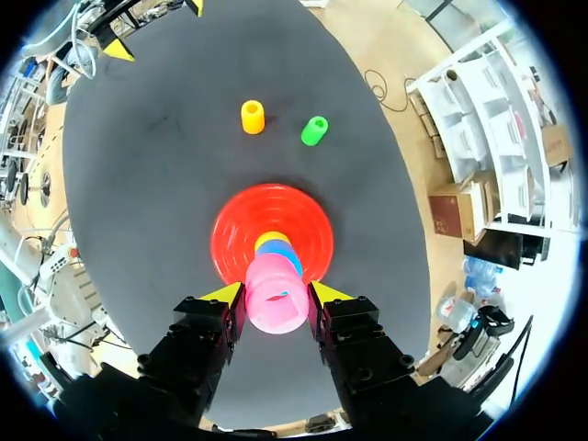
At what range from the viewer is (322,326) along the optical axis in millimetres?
81

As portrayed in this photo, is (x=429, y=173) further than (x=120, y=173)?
Yes

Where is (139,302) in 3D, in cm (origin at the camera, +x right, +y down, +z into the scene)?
(-27.0, 16.5, 26.2)

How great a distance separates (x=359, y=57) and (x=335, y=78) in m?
1.273

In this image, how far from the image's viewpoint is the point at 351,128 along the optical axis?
27.3 centimetres

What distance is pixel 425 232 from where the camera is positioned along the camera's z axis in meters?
1.133

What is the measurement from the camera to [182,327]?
0.068 meters

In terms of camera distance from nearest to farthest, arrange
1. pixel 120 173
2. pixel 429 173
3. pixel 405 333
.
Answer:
pixel 120 173 < pixel 405 333 < pixel 429 173

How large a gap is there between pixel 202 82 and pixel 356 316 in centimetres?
35.8

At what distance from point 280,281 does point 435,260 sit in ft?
5.414

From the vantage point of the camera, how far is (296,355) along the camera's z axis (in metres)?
0.293

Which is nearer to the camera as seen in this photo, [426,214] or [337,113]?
[337,113]

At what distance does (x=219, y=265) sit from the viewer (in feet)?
0.827

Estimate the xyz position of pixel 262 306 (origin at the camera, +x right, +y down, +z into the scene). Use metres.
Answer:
(-0.012, 0.051, 0.101)

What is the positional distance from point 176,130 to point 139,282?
0.881 feet

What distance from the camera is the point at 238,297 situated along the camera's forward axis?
0.098m

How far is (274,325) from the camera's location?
101mm

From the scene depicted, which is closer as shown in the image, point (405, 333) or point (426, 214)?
point (405, 333)

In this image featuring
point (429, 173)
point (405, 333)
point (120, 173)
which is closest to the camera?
point (120, 173)

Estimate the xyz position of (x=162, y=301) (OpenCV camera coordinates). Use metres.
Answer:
(-0.211, 0.151, 0.266)

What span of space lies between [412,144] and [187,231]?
55.48 inches

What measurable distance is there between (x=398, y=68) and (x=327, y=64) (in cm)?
146.4

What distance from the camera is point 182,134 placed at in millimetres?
252
